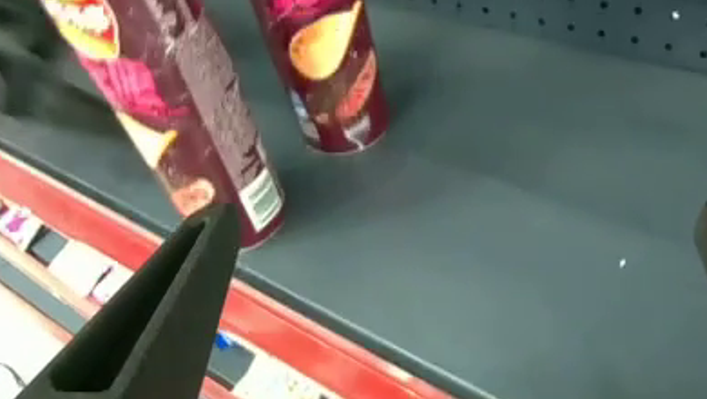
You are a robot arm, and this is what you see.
### How much distance separates the camera from the surface at x=421, y=127, in millimetres? A rough figure will do.
417 millimetres.

### In the actual world, the surface at x=595, y=213 is how far from the surface at x=602, y=309, in millimetres? A rough figure will do.
67 millimetres.

### please estimate depth for the surface at x=602, y=309
Answer in millimetres. A rough figure will do.
289 millimetres.

### Tell me the distance from the viewpoint to the surface at x=602, y=332. Answer in millimetres. A rough figure will do.
280 millimetres.

### Any idea how far the surface at x=506, y=194 is from the surface at x=653, y=149, in millimetres? A rough figure will do.
99 millimetres.

### So how far away from us is the surface at x=506, y=194 in this picture, in millimetres? A rough figure will do.
357 millimetres.

### The surface at x=653, y=149 is how far from the camera, in millimetres? A rough figure will do.
359 millimetres.

### depth of the surface at x=595, y=213
Answer in millimetres. A rough figure will do.
333 millimetres.

